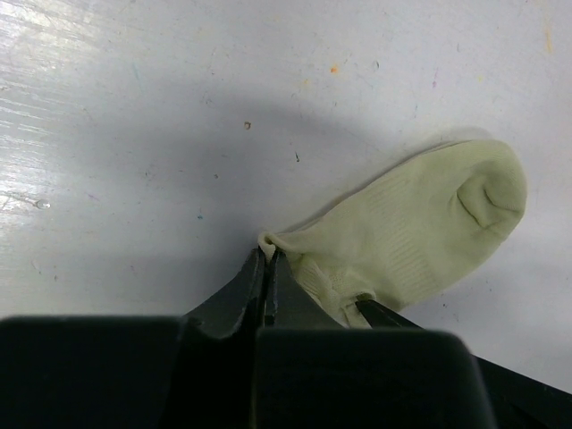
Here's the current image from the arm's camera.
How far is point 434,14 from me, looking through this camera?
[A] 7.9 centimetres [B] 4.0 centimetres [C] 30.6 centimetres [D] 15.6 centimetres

D

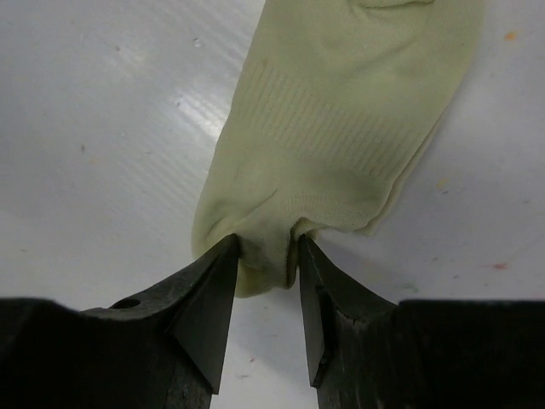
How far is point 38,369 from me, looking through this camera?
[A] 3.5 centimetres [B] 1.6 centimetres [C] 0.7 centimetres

A

